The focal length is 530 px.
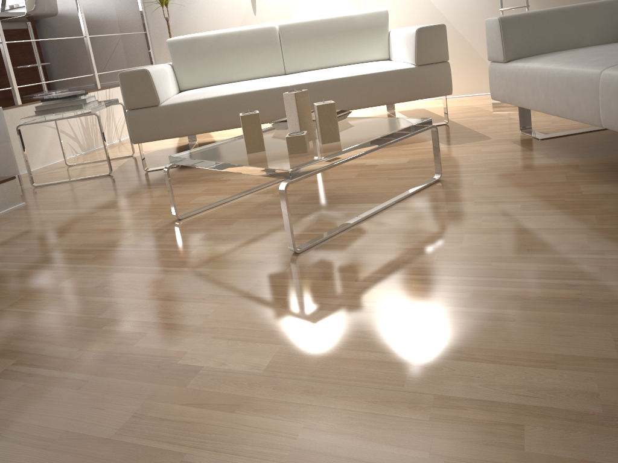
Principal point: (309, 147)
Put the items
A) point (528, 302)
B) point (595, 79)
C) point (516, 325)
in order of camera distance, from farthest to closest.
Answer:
point (595, 79)
point (528, 302)
point (516, 325)

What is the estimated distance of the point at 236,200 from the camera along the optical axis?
2.19 meters

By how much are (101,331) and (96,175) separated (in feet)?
6.50

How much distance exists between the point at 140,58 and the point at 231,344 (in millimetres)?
4286

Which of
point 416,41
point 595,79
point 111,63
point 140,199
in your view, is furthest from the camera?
point 111,63

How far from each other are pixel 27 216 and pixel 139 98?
2.59ft

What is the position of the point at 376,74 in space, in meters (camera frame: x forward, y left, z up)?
(2.86, -0.37, 0.39)

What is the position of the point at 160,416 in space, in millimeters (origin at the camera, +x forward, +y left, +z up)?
(935, 263, -478)

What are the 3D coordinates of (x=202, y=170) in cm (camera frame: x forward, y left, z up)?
(283, 57, -13)

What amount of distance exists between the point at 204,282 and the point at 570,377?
36.2 inches

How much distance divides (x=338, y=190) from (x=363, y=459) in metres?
1.37

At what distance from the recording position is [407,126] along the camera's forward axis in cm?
190

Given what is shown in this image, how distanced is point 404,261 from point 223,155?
77cm

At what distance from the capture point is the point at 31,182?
304cm

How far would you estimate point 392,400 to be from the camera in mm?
888

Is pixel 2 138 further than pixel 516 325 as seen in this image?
Yes

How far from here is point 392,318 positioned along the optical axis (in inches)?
44.7

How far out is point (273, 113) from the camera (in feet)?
9.37

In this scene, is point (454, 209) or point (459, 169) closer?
point (454, 209)

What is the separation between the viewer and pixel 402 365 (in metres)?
0.98

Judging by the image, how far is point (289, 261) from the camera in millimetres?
1507

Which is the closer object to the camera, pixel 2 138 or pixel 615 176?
pixel 615 176

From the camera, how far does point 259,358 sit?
1064mm
